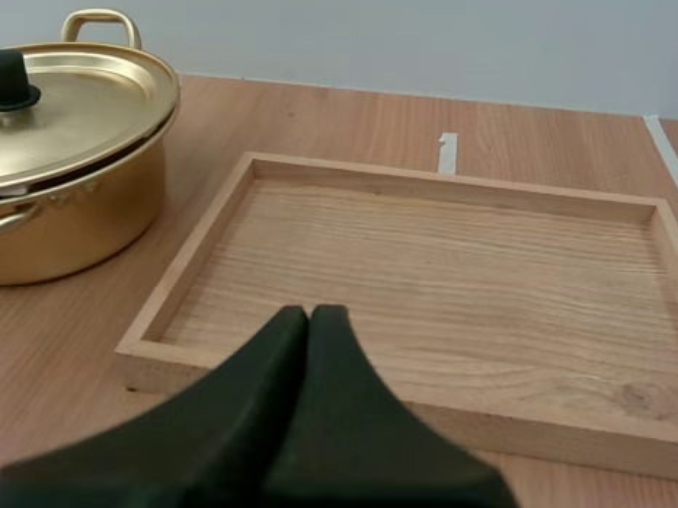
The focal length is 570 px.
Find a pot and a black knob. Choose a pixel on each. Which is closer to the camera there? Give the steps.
Pot: pixel (38, 173), depth ~ 24.8 cm
Black knob: pixel (2, 69), depth ~ 28.5 cm
Depths: 24.8 < 28.5
Closer: pot
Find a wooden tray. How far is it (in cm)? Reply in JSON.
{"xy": [541, 322], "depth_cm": 27.5}
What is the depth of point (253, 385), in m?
0.076
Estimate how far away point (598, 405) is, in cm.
23.8
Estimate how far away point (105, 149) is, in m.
0.267
